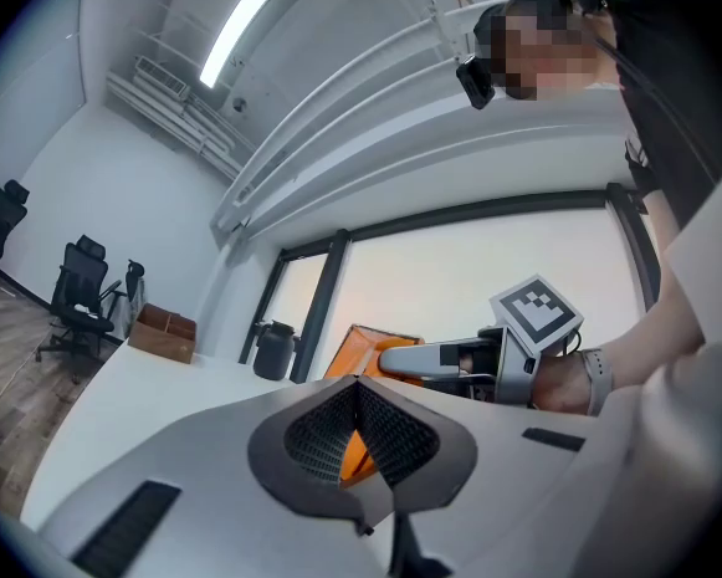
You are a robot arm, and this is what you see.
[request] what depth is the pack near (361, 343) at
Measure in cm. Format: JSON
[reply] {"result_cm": 22.2}
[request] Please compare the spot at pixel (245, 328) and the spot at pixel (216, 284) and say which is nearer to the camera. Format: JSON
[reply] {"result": "spot at pixel (245, 328)"}
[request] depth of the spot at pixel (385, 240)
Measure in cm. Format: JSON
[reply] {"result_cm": 124.7}
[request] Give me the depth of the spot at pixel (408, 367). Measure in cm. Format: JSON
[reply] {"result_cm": 17.1}
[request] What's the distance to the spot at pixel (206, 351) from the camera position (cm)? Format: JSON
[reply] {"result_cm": 192.4}
